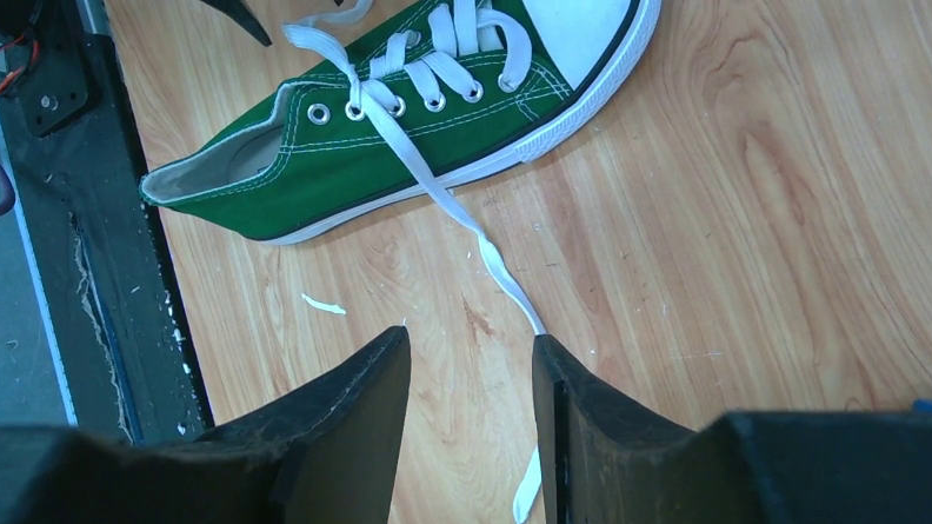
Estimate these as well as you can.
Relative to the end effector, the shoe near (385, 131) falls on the left.
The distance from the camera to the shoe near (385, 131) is 22.4 centimeters.
